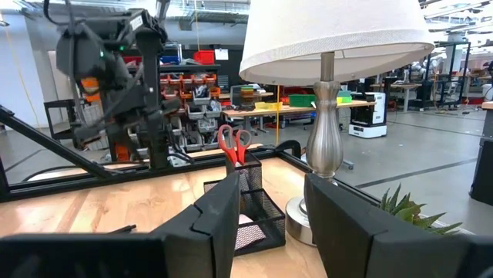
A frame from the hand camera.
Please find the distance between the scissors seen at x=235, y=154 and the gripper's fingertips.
~41.9 cm
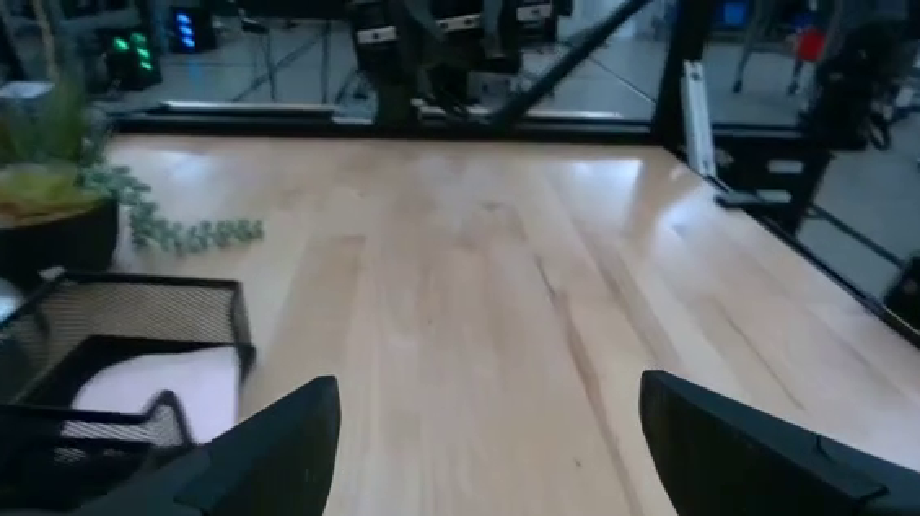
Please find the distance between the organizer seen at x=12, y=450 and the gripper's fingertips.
~20.4 cm
